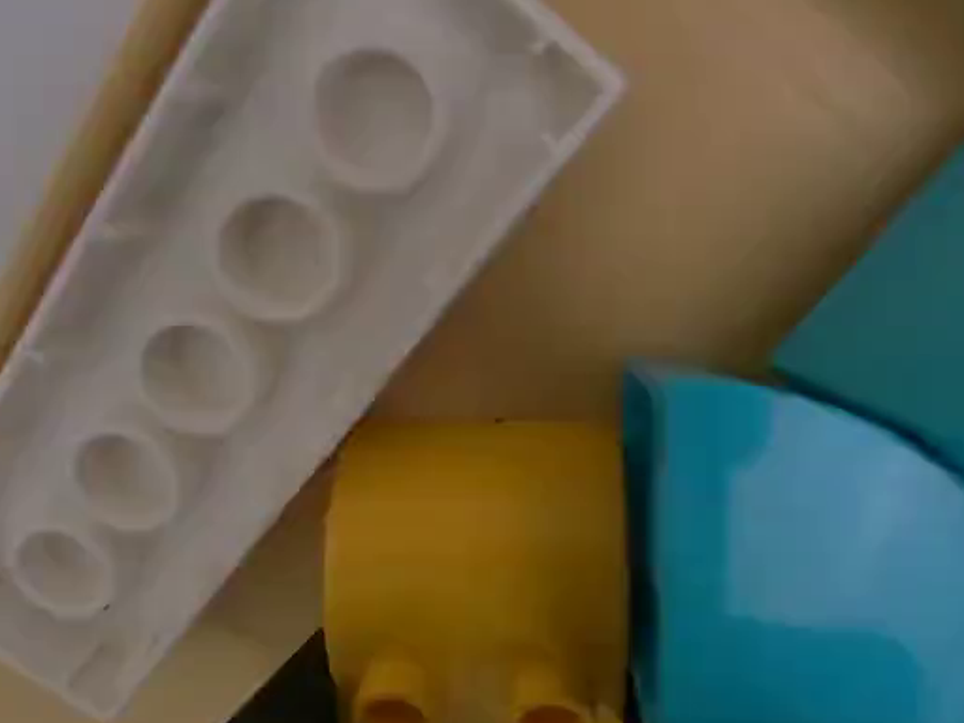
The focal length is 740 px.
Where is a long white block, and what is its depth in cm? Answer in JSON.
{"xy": [251, 177], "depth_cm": 6.6}
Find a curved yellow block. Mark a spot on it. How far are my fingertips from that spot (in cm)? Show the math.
Where the fingertips would meet: pixel (485, 660), depth ≈ 9.5 cm
Curved yellow block: pixel (477, 537), depth ≈ 7.1 cm
Ahead = object depth - fingertip depth = 7.1 - 9.5 = -2.4 cm
Right of the fingertips ≈ -0.1 cm
Down from the fingertips ≈ -2.0 cm
Total distance = √(ahead² + right² + down²) = √((-2.4)² + (-0.1)² + (-2.0)²) = 3.1 cm
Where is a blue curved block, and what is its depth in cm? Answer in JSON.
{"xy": [823, 629], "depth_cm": 5.6}
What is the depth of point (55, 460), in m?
0.080
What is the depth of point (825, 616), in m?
0.056
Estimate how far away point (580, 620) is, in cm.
7.0
